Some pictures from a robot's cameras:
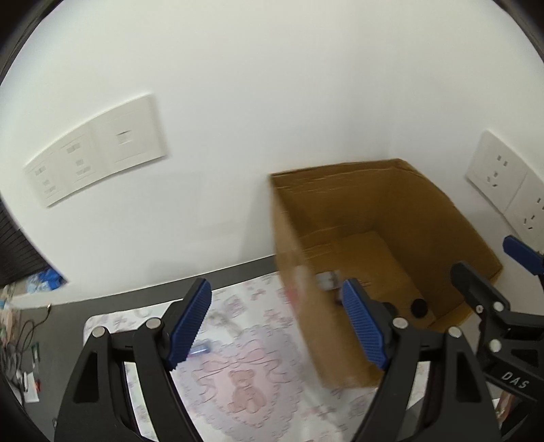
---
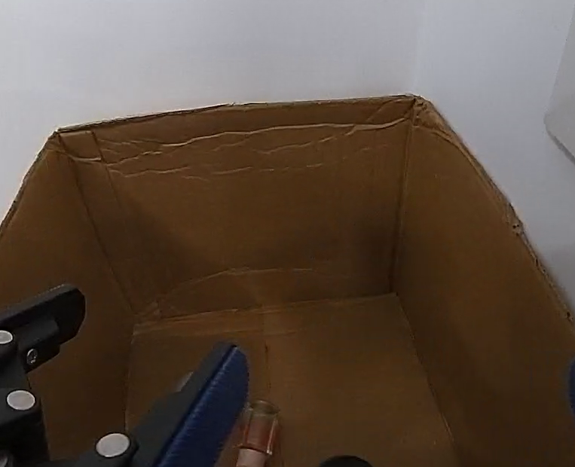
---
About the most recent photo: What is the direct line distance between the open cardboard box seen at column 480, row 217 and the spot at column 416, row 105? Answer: From the open cardboard box seen at column 480, row 217 to the spot at column 416, row 105 it is 4.1 inches.
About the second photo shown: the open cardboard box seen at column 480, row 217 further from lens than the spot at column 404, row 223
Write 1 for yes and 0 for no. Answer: 0
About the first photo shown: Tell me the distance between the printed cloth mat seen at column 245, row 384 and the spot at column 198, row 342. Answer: The real-world distance between the printed cloth mat seen at column 245, row 384 and the spot at column 198, row 342 is approximately 4.6 inches.
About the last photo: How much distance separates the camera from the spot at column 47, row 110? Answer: The camera sees the spot at column 47, row 110 at a depth of 11.9 inches.
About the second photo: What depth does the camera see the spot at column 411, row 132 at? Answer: The spot at column 411, row 132 has a depth from the camera of 12.4 inches.
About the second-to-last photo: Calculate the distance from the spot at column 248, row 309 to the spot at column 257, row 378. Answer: Measured in 3D, the distance from the spot at column 248, row 309 to the spot at column 257, row 378 is 5.3 inches.
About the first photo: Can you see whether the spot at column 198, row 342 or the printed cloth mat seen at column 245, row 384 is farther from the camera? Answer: Of the spot at column 198, row 342 and the printed cloth mat seen at column 245, row 384, the more distant from the viewpoint is the spot at column 198, row 342.
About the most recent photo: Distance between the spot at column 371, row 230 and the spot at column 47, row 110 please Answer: Measured point to point, the spot at column 371, row 230 and the spot at column 47, row 110 are 10.8 inches apart.
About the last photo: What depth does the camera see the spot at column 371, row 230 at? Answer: From where the picture was taken, the spot at column 371, row 230 is about 15.0 inches away.
